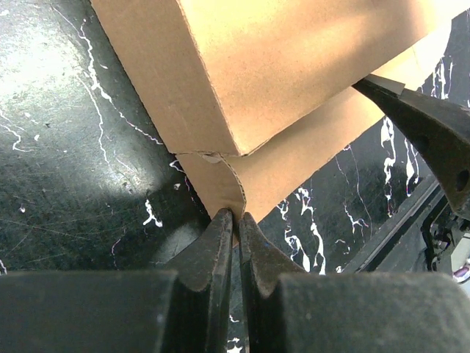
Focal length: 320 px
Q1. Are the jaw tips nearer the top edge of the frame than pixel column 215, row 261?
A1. yes

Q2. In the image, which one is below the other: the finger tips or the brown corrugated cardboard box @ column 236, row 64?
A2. the finger tips

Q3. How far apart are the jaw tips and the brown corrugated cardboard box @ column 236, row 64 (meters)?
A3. 0.071

